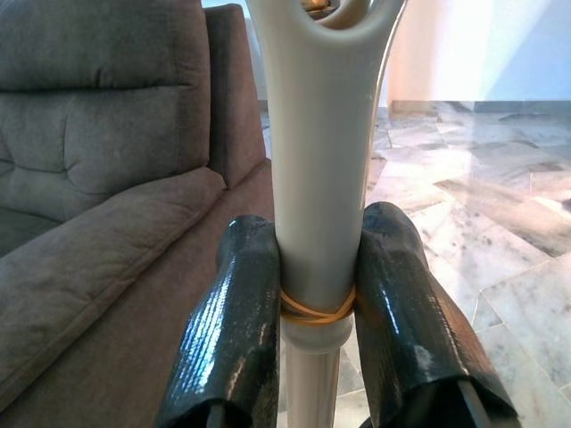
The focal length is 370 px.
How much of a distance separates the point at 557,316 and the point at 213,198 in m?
0.97

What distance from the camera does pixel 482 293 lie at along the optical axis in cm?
109.6

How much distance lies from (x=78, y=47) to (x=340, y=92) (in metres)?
0.91

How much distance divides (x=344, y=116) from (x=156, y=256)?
24.65 inches

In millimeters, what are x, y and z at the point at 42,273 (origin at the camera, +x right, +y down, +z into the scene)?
(-358, 88, 528)

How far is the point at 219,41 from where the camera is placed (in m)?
0.82

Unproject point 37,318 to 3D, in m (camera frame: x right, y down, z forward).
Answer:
(-0.326, 0.137, 0.470)

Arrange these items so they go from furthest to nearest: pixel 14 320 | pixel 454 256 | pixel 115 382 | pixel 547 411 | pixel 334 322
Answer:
pixel 454 256 → pixel 547 411 → pixel 115 382 → pixel 14 320 → pixel 334 322

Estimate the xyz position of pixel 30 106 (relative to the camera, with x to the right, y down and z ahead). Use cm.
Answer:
(-63.8, -26.4, 89.8)

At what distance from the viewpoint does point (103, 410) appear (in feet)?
1.83

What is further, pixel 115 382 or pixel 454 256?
pixel 454 256

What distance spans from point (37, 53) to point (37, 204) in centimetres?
36.0

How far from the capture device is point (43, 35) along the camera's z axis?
31.50 inches

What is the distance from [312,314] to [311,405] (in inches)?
2.15

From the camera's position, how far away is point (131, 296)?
584 millimetres

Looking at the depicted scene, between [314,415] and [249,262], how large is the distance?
80 mm

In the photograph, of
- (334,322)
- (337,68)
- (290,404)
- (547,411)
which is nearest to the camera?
(337,68)

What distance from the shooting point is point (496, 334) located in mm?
970

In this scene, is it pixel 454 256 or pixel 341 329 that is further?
pixel 454 256

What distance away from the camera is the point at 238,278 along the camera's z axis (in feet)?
0.23

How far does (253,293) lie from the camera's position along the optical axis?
0.225ft

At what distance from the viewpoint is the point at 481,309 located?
1045 mm
